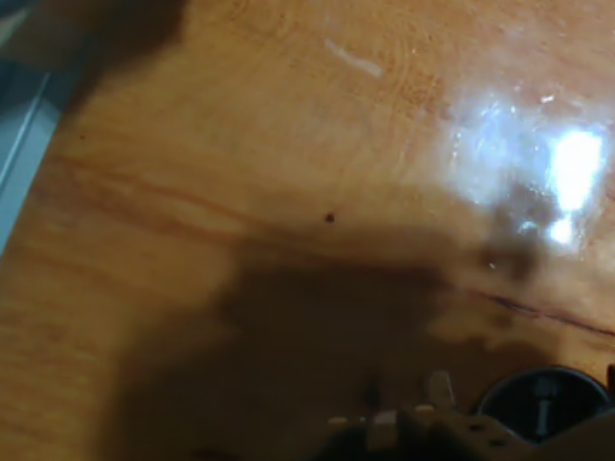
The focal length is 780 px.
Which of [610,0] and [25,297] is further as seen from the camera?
[25,297]

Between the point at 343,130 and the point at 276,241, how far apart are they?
63mm

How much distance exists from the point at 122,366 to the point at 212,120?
0.418 feet

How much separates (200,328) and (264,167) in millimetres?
84

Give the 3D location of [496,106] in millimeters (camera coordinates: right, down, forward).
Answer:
(90, -59, 365)

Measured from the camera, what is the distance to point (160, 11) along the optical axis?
1.273ft

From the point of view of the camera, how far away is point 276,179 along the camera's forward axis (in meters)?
0.382

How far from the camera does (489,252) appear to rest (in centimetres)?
36.7

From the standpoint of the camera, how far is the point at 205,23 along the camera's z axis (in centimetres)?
38.5

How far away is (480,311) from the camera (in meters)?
0.369

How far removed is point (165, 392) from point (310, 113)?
15.2 centimetres

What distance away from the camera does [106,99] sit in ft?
1.292

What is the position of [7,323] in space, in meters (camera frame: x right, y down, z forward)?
(-0.145, 0.045, 0.405)

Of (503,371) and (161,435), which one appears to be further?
(161,435)

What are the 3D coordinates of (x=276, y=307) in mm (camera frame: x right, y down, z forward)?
(-15, 37, 384)

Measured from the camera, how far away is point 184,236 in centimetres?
39.0

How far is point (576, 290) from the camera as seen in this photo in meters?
0.362

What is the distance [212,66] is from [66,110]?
0.074 metres

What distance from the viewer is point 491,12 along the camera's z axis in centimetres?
36.4

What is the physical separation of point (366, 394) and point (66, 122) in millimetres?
197

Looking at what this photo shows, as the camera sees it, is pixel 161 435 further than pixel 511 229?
Yes
